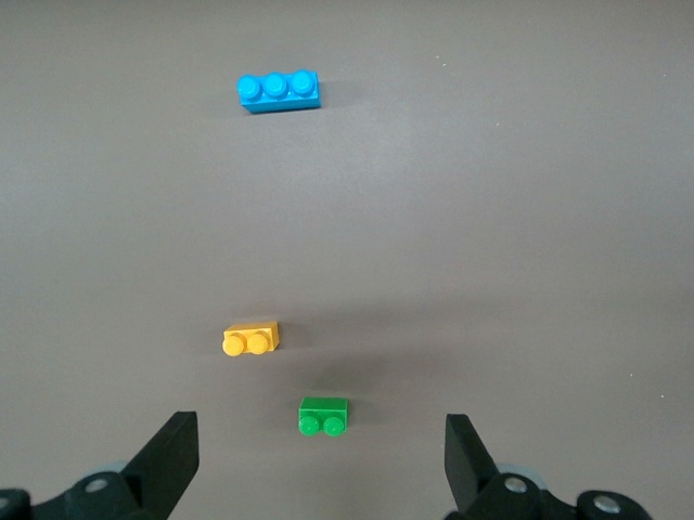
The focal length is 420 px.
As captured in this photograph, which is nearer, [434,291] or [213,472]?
[434,291]

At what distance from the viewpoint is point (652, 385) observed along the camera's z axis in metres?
0.570

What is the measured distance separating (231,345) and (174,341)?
0.114m

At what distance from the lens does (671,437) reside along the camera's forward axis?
57.8 centimetres

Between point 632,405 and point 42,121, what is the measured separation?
2.897 ft

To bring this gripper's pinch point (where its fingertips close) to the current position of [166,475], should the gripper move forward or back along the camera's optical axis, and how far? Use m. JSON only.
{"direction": "back", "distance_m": 0.041}

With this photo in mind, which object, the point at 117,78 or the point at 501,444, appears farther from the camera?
the point at 501,444

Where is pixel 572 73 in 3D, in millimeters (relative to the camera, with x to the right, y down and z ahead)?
(278, -241, 523)

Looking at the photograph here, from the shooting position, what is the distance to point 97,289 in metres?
0.577

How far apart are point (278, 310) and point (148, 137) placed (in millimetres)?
286

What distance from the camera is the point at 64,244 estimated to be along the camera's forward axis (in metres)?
0.570

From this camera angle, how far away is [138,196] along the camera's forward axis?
559 mm

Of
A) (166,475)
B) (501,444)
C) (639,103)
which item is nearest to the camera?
(166,475)

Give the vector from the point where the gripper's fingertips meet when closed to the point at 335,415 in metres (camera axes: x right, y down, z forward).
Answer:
(-0.009, 0.134, 0.382)

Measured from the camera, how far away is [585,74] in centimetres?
52.3

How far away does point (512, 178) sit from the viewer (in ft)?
1.777

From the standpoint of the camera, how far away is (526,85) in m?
0.526

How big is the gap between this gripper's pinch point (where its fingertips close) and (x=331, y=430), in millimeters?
401

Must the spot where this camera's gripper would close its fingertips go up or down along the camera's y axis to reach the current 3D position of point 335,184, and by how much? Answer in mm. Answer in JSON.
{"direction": "up", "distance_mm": 167}

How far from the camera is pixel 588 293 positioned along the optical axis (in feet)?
1.826

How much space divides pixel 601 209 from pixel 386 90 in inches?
12.52

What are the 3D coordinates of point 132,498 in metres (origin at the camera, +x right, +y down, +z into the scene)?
(-0.052, 0.056, 0.099)

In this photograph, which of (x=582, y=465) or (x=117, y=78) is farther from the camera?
(x=582, y=465)

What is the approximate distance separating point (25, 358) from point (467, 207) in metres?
0.651

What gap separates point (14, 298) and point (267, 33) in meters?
0.501

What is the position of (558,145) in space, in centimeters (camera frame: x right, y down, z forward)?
(26.7, -15.3, 53.4)

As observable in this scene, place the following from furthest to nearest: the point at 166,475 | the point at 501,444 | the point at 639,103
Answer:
the point at 501,444 → the point at 639,103 → the point at 166,475
